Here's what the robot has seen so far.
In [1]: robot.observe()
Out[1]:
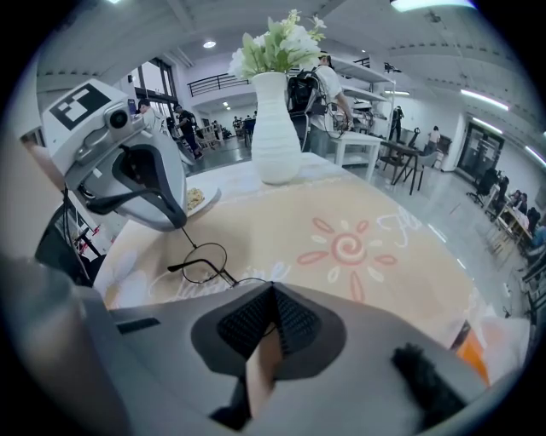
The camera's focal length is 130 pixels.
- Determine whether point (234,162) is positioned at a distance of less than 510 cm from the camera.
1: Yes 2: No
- 1
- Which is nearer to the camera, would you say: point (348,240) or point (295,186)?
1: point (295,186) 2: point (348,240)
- 2
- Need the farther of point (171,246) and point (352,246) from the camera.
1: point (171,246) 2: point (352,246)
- 1
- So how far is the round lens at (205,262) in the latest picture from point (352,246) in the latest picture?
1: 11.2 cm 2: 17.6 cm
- 2
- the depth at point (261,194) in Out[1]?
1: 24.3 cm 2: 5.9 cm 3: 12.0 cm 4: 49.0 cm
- 1
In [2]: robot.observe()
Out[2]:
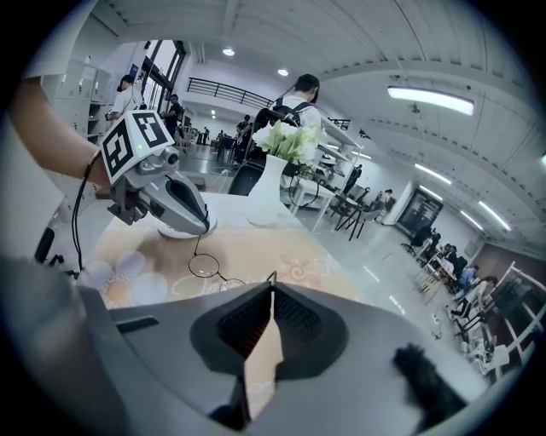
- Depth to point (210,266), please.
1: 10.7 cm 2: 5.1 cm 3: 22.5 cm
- 3
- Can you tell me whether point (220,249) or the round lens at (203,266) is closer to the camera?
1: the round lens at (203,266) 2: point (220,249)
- 1
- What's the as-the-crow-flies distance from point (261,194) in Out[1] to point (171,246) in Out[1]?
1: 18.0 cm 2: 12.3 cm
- 1
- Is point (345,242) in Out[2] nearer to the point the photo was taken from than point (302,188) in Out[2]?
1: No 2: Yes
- 1
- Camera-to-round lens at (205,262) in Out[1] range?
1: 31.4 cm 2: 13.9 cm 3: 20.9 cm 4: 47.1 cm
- 2
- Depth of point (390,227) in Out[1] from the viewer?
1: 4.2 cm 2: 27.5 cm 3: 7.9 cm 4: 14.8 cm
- 4
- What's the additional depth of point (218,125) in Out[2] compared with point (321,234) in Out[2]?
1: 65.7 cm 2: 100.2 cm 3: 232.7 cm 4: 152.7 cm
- 4
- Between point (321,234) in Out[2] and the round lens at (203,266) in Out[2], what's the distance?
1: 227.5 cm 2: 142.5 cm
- 1
